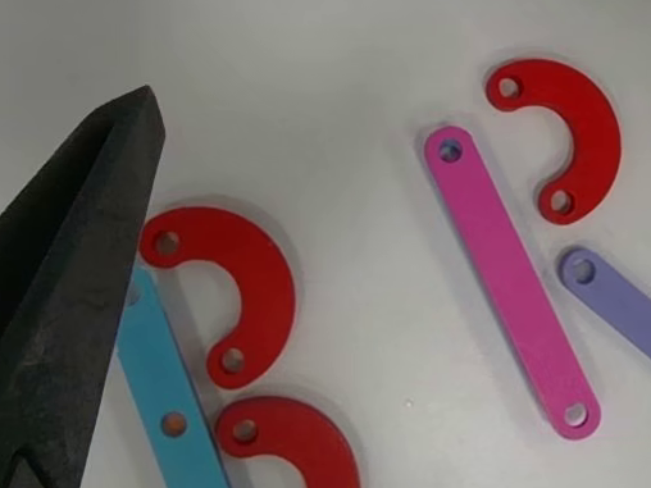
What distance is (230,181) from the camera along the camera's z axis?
0.329 metres

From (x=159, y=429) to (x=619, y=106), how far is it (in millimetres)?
220

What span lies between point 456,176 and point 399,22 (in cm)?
6.8

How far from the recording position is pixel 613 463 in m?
0.331

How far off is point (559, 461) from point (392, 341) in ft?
0.270

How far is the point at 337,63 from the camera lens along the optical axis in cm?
32.9

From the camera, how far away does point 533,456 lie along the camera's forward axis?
33.1 cm

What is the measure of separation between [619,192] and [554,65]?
0.059 meters

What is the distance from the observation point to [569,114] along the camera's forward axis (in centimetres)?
32.6

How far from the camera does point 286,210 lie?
330 mm

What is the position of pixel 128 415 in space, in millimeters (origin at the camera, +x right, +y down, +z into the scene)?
(-72, 63, 330)

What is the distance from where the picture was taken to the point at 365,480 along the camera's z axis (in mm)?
331

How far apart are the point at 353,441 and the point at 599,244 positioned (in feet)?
0.412

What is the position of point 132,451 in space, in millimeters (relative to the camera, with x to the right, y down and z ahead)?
(-70, 76, 330)

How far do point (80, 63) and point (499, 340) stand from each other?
0.648 feet

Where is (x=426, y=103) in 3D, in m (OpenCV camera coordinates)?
(0.041, -0.057, 0.329)

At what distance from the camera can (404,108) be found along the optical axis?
1.080ft

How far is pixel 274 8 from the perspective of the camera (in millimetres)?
329
